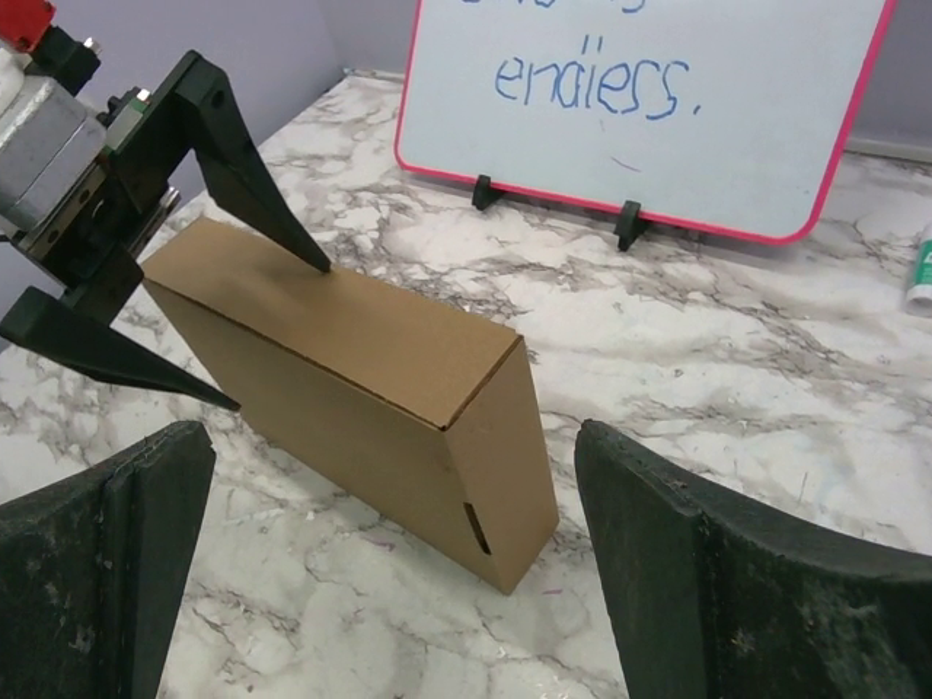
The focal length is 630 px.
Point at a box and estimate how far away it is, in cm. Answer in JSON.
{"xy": [376, 379], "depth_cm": 28.4}
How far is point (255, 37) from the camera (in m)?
0.874
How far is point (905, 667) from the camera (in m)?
0.053
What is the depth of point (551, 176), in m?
0.583
